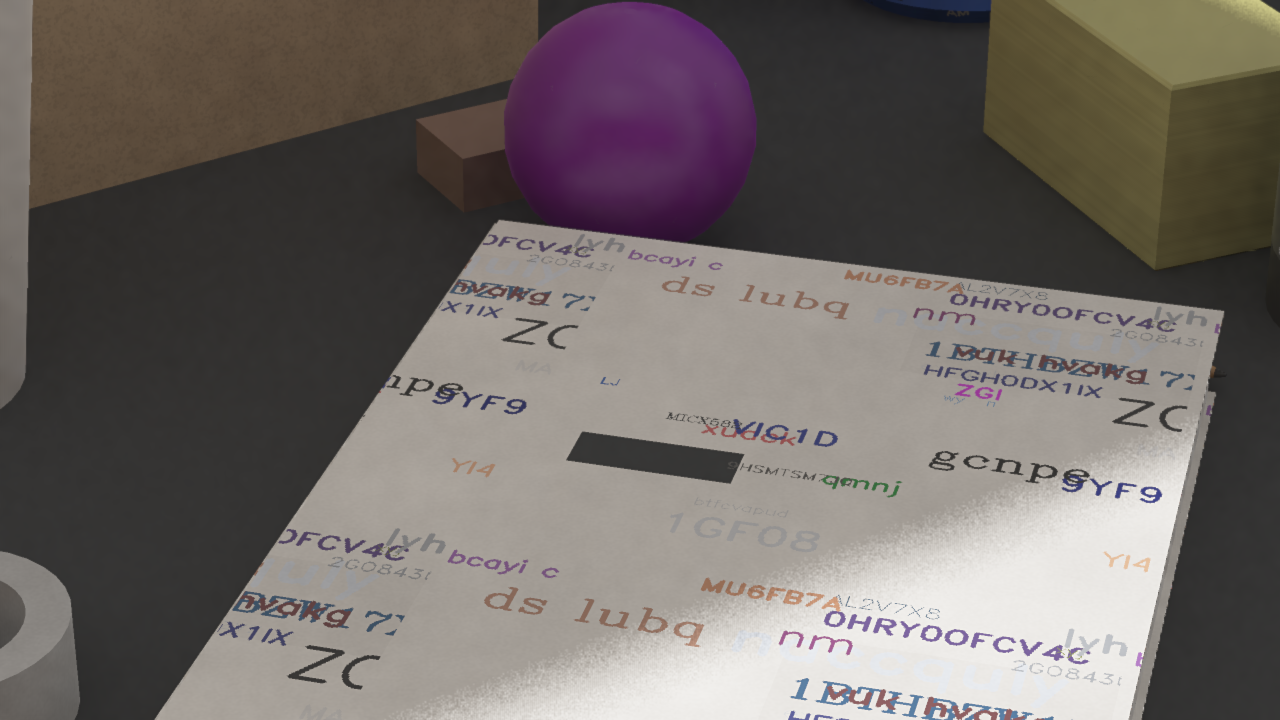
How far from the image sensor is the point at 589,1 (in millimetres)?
866

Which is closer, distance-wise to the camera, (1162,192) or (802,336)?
(802,336)

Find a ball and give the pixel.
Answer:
(630, 124)

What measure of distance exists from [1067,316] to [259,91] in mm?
218

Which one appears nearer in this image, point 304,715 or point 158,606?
point 304,715

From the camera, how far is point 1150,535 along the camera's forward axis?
595mm

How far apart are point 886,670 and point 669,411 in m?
0.096

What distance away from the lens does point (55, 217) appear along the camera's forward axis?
2.467ft

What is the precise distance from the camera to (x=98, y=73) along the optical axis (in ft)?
2.465

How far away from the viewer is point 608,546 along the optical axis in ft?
1.938

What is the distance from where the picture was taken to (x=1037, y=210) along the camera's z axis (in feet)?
2.485

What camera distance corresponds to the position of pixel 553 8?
86.2cm

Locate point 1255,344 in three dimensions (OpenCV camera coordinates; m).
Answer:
(0.133, -0.003, 0.701)

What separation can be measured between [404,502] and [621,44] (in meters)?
0.145

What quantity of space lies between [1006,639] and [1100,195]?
0.205 metres

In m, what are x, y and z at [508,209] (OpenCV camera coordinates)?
(-0.031, -0.035, 0.757)

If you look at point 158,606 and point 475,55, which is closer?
point 158,606

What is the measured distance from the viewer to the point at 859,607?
1.882 feet
